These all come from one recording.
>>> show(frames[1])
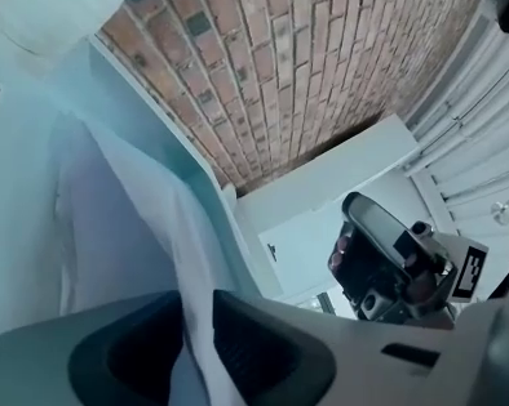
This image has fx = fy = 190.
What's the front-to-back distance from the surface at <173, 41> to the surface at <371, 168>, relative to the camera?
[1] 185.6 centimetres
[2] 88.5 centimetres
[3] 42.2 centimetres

2

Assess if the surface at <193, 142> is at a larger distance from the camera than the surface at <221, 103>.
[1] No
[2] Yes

2

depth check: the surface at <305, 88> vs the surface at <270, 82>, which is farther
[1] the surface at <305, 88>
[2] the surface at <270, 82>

1

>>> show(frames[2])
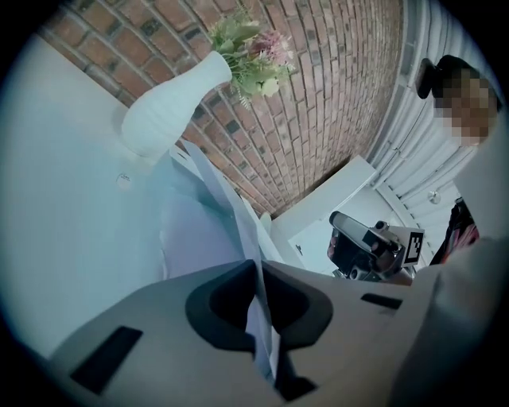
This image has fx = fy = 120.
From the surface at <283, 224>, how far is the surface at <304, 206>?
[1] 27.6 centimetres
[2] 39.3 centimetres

1

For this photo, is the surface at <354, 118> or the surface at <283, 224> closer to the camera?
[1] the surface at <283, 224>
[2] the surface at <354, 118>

2

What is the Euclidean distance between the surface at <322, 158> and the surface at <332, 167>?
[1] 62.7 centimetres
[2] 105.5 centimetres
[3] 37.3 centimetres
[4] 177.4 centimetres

3

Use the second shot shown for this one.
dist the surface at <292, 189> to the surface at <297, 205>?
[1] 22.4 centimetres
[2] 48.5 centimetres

1

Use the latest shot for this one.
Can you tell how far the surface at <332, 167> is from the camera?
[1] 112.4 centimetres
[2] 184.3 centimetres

1

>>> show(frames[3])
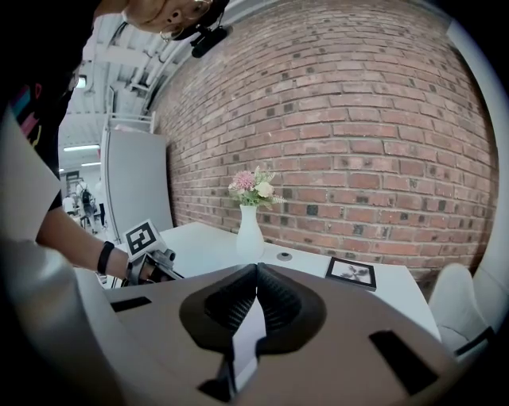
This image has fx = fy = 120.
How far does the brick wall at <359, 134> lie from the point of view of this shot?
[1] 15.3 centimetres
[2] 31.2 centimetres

2

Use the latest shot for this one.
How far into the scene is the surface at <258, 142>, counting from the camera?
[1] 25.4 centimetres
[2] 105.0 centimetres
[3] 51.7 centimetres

3

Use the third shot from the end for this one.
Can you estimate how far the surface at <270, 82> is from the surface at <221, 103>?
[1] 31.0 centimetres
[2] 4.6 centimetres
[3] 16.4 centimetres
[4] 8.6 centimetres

3

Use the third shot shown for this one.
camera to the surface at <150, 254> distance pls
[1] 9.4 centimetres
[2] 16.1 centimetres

2

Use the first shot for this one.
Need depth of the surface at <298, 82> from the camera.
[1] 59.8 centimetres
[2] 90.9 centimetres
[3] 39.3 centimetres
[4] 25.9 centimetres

1

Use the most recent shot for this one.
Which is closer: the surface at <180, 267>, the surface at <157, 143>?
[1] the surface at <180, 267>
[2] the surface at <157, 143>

1

